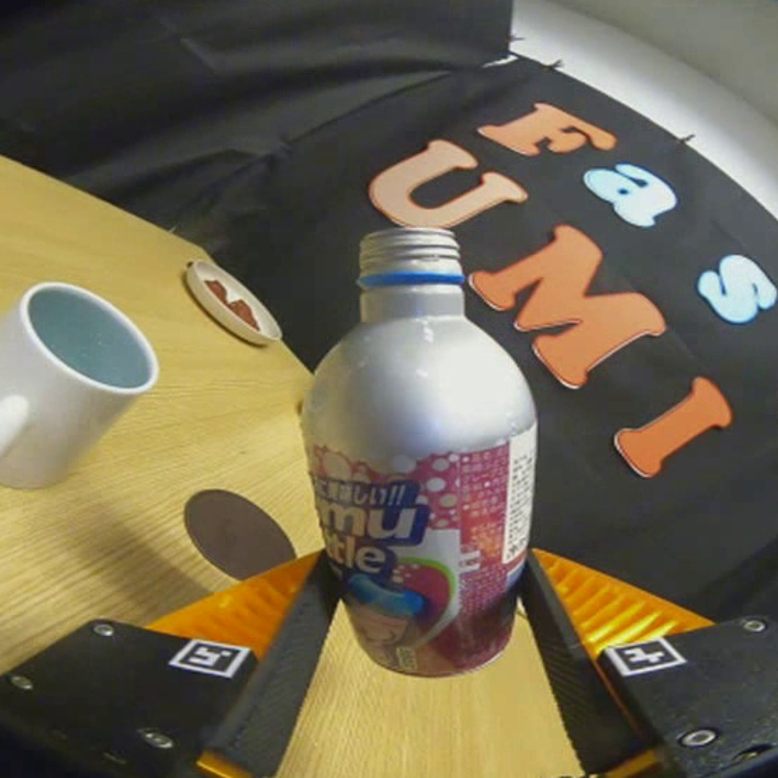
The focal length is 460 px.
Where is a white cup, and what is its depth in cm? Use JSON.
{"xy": [58, 369], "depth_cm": 13.0}
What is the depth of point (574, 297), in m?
0.793
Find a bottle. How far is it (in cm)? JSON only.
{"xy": [421, 411], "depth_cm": 10.3}
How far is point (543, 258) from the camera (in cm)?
80.0
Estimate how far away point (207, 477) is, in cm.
33.6
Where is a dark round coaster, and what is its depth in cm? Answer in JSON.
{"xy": [239, 538], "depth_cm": 31.5}
